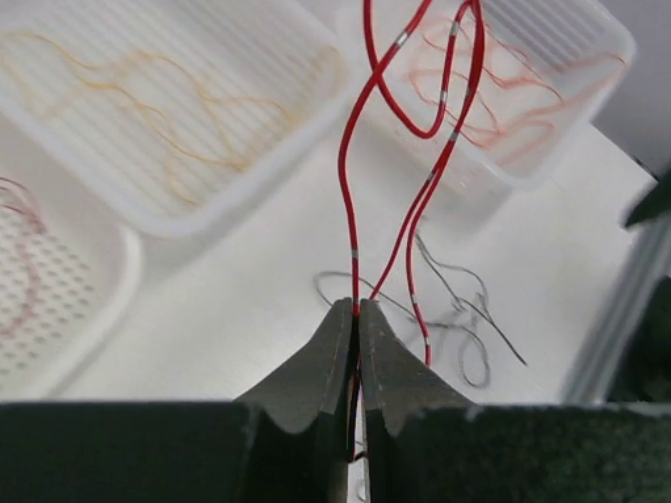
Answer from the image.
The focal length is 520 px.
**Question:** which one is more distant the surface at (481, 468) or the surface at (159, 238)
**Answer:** the surface at (159, 238)

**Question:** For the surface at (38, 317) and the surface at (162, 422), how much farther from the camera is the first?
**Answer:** 38.9 centimeters

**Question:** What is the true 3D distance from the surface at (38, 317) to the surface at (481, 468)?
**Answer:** 46.5 centimeters

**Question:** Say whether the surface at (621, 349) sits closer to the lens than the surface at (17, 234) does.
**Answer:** nope

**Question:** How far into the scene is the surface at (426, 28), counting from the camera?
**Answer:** 67.2 centimeters

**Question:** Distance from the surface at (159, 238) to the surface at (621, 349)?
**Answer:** 49.7 centimeters

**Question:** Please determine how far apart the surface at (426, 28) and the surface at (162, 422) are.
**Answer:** 71.9 centimeters

